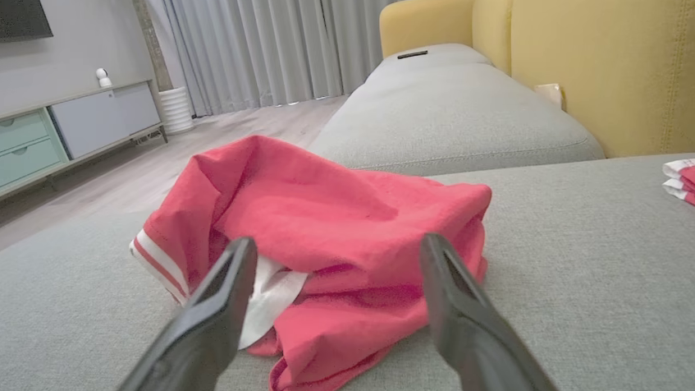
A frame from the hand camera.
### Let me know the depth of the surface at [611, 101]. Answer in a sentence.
Measured from the camera, the surface at [611, 101] is 68.7 centimetres away.

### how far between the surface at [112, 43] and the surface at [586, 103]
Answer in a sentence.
The 3D distance between the surface at [112, 43] and the surface at [586, 103] comes to 346.4 centimetres.

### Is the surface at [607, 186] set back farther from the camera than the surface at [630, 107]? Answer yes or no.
no

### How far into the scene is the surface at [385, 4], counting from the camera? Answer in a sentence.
From the lens, the surface at [385, 4] is about 360.7 centimetres away.

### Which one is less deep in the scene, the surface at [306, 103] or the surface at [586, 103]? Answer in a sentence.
Of the surface at [306, 103] and the surface at [586, 103], the one in front from the camera's view is the surface at [586, 103].

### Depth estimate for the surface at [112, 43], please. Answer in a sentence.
The estimated depth of the surface at [112, 43] from the camera is 315.7 centimetres.

